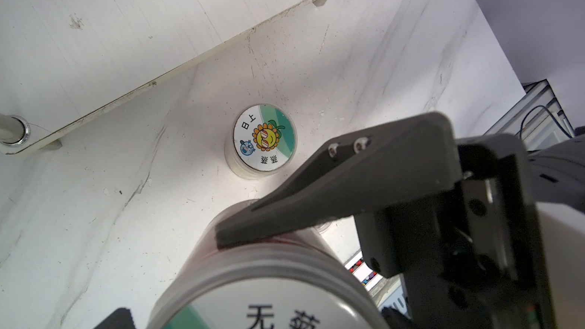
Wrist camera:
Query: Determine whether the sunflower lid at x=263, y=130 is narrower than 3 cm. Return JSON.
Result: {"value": false}
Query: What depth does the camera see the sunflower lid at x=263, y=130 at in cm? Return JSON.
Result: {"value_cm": 30.1}
